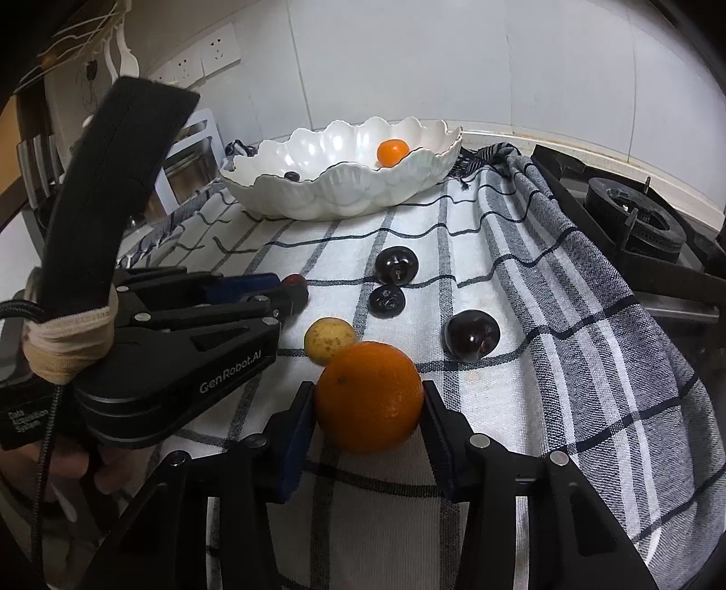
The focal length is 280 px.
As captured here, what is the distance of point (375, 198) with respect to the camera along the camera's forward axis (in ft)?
0.73

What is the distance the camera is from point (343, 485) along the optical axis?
0.10 metres

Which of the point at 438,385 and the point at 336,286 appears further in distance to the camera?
the point at 336,286

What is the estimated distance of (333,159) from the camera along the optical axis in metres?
0.37

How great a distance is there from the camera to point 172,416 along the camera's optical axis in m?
0.06

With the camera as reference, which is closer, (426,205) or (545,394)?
(545,394)

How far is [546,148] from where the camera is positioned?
0.700 feet

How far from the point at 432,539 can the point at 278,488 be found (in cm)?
6.9

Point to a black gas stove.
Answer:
[635, 223]

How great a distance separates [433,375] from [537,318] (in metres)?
0.06

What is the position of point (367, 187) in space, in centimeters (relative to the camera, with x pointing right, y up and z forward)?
(0.0, 9.8, 20.5)

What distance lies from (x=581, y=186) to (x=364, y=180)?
23.4 cm

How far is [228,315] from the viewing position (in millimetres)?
108

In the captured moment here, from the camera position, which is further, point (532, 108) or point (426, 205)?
point (532, 108)

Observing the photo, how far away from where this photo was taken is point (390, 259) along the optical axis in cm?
17.4

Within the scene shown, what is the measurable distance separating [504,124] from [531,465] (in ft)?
1.54

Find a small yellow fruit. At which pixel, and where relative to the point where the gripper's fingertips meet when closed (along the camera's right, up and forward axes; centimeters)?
(329, 340), offset (-2.0, 2.2, 0.8)

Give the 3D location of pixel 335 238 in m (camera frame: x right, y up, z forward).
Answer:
(-0.028, 0.064, 0.239)

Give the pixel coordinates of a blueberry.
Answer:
(387, 299)

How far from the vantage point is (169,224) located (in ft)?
1.06
